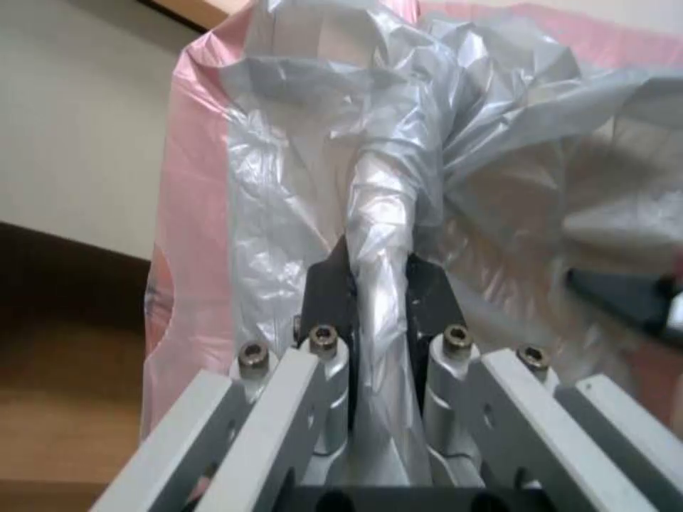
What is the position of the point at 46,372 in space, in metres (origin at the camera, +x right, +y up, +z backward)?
(-0.367, -0.110, -0.427)

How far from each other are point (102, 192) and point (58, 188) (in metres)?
0.027

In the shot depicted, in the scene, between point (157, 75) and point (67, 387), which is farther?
point (67, 387)

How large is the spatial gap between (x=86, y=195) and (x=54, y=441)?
0.260 meters

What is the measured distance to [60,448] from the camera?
1.225 ft

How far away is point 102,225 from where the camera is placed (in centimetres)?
25.8

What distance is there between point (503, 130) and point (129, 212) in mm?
254

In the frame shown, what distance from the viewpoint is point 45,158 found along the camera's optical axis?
23.4 cm

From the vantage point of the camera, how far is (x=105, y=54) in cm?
22.2

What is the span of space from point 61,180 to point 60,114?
0.035 metres

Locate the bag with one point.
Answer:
[380,235]

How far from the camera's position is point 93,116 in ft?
0.763

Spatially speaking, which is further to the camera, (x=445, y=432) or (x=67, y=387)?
(x=67, y=387)

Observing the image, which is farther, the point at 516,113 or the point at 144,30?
the point at 144,30

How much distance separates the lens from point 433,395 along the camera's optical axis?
95 millimetres

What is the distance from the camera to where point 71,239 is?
0.256m

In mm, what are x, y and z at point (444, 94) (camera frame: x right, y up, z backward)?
(42, 49, -141)

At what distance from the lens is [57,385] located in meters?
0.422
